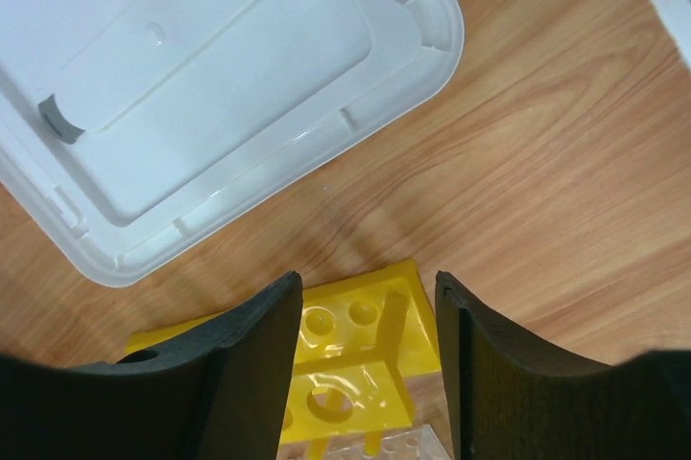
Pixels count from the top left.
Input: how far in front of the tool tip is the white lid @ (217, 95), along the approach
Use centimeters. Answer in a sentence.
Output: Measured along the approach axis, the fingertips are short of the white lid @ (217, 95) by 12.9 cm.
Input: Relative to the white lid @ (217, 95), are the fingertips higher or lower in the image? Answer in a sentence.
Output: In the image, the fingertips appear lower than the white lid @ (217, 95).
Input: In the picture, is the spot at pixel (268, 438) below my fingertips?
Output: Yes.
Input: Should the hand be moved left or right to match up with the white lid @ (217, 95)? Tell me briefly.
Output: Measured against the claw, the white lid @ (217, 95) lies left.
